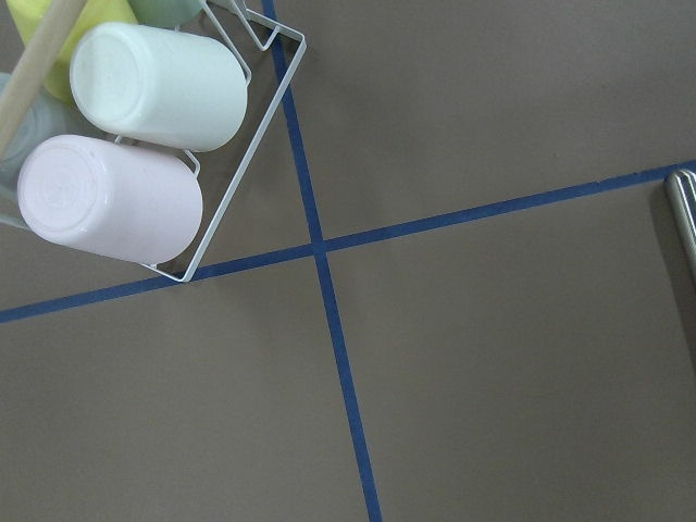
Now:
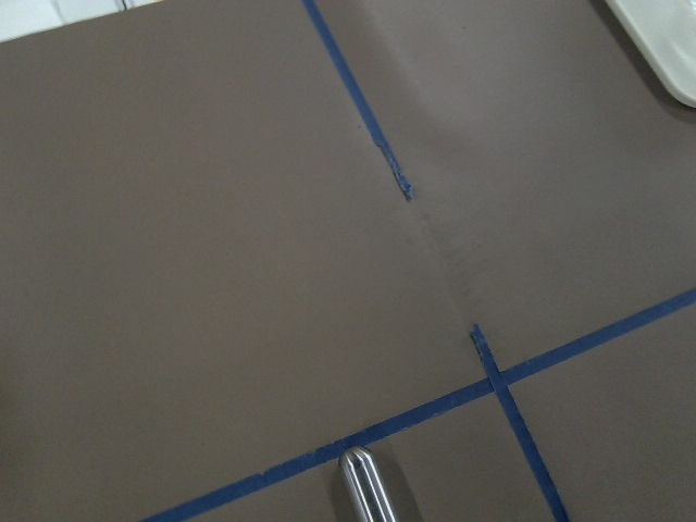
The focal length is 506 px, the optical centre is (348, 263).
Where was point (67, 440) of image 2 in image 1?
[452, 138]
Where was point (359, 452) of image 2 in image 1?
[686, 171]
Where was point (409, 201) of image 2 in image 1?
out of view
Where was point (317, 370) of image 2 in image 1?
[647, 113]
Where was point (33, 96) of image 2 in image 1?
out of view
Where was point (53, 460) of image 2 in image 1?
[442, 150]
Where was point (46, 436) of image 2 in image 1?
[436, 133]
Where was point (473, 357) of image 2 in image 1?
out of view
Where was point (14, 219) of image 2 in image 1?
out of view
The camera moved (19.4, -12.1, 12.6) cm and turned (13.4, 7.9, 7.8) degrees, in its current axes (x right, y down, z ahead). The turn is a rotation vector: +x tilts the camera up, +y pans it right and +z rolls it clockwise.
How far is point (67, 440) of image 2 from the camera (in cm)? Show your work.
Match in image 1: (452, 138)
Lens distortion: small
With the camera's turn undone = (452, 138) rotated by (-13.4, -7.9, -7.8) degrees = (370, 252)
Shift in x = 370 - 67 = 303 px
Pixels from centre = 370 - 348 = 22 px
Depth = (focal length * move right - pixels from centre * move ahead) / shift = (506 * 19.4 - 22 * 12.6) / 303 = (9816.4 - 277.2) / 303 = 9539.2 / 303 = 31.5 cm
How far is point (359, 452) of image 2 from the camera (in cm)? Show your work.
Match in image 1: (686, 171)
Lens distortion: small
With the camera's turn undone = (686, 171) rotated by (-13.4, -7.9, -7.8) degrees = (581, 256)
Shift in x = 581 - 359 = 222 px
Pixels from centre = 581 - 348 = 233 px
Depth = (focal length * move right - pixels from centre * move ahead) / shift = (506 * 19.4 - 233 * 12.6) / 222 = (9816.4 - 2935.8) / 222 = 6880.6 / 222 = 31.0 cm
